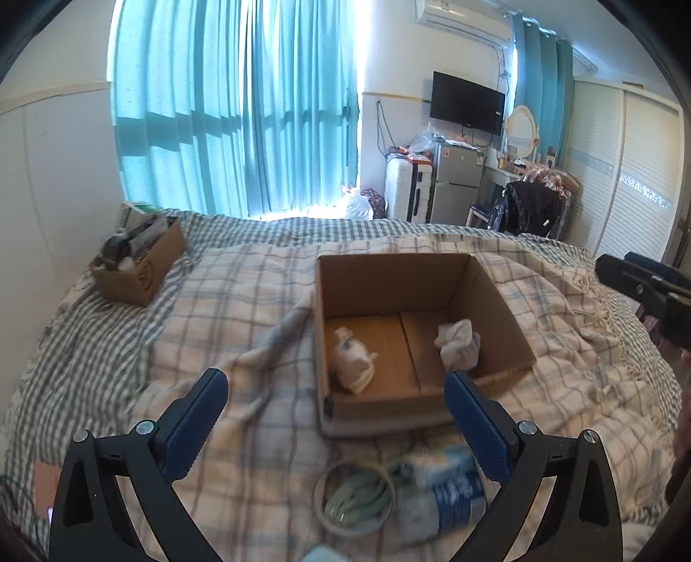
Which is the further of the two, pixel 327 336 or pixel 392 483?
pixel 327 336

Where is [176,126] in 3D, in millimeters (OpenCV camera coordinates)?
(-680, -726, 811)

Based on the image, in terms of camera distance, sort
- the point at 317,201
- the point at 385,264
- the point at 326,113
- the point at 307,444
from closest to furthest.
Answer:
the point at 307,444
the point at 385,264
the point at 326,113
the point at 317,201

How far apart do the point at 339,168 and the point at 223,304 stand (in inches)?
83.91

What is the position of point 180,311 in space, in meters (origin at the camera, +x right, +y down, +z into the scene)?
(-0.242, 0.025, 0.364)

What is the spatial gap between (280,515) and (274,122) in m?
2.404

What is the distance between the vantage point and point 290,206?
2.352 m

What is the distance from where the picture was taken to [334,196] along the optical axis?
231.9 centimetres

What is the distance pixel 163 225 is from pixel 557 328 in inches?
31.71

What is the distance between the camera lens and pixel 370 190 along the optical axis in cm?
202.9

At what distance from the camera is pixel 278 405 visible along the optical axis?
290 mm

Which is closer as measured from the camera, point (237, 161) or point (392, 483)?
point (392, 483)

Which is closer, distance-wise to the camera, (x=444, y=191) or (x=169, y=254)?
(x=169, y=254)

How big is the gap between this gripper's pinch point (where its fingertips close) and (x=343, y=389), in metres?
0.182

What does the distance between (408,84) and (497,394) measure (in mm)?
2317

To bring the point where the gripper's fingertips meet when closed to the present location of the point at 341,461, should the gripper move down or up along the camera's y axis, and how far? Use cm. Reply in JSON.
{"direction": "down", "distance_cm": 13.5}

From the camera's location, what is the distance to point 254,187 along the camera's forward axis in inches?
83.37

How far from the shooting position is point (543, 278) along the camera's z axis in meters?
0.419

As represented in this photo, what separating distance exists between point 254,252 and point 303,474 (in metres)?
0.413

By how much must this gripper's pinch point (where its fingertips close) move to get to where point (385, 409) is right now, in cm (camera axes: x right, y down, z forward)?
(4.1, 5.7, 6.9)

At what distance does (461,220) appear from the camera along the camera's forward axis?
1.945m

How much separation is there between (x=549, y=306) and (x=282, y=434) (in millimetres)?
496

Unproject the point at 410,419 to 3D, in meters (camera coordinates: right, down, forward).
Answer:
(0.070, 0.115, 0.222)

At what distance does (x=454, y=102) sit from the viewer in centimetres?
160.3

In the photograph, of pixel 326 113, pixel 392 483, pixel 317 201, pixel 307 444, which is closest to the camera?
pixel 392 483

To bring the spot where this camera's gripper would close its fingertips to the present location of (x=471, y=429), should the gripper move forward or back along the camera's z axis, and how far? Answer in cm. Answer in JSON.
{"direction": "back", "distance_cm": 5.4}

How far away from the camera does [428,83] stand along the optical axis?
1569 millimetres
